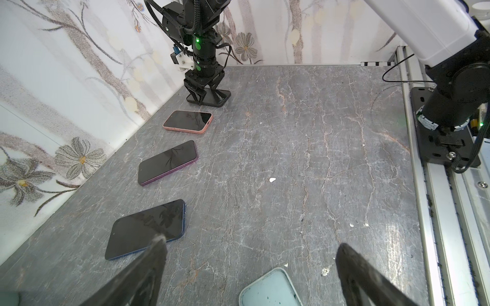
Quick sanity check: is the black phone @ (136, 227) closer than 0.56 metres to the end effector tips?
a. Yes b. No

a

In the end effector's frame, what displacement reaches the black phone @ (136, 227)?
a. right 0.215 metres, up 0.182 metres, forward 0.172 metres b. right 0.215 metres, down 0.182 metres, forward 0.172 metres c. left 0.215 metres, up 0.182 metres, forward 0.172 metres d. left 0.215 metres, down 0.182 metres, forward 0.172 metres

d

